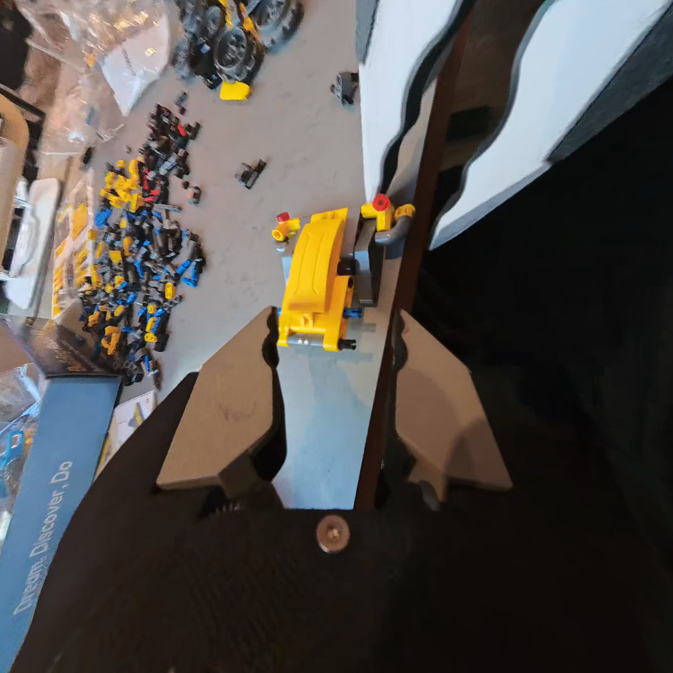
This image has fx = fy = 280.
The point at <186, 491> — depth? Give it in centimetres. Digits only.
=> 6.0
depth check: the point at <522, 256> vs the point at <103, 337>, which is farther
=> point at <103, 337>
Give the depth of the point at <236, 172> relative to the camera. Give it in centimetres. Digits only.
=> 23.2
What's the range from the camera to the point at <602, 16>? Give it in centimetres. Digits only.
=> 6.9
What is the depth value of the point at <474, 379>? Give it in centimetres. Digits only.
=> 8.9
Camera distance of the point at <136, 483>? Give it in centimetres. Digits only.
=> 6.1
